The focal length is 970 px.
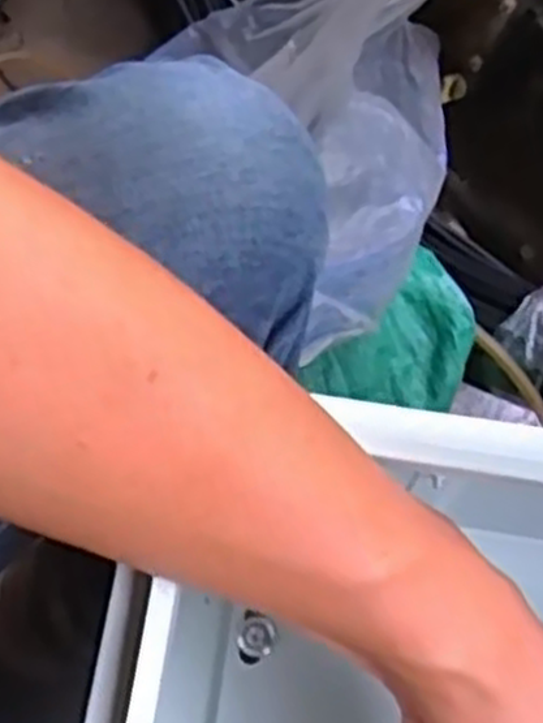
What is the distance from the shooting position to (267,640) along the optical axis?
1.483 ft

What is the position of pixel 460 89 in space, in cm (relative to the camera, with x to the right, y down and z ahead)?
(16.5, -23.6, 81.8)

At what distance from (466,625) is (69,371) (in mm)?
129

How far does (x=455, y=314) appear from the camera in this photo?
26.04 inches

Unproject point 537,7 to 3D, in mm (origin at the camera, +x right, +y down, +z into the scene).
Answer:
(212, -281, 740)

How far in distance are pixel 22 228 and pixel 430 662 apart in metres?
0.153

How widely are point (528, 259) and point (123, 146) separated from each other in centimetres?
60.1

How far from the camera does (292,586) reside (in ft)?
0.824

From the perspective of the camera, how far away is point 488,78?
2.695ft

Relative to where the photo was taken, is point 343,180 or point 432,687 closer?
point 432,687

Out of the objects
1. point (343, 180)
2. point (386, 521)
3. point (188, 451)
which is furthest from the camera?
point (343, 180)

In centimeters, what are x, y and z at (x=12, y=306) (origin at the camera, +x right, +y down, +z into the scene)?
(-5.3, -1.1, 19.8)

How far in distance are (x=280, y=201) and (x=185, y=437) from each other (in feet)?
0.385

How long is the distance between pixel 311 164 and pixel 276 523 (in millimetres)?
148

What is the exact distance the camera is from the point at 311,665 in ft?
1.470

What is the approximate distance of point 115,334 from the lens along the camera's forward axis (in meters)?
0.211

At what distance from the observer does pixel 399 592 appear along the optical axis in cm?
25.6

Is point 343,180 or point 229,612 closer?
point 229,612

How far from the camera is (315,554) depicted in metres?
0.245

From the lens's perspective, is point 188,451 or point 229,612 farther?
point 229,612

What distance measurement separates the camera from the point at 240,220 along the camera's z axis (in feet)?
1.009

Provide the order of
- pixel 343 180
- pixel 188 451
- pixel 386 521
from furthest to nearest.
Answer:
pixel 343 180
pixel 386 521
pixel 188 451

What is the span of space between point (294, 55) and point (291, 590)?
0.405 m
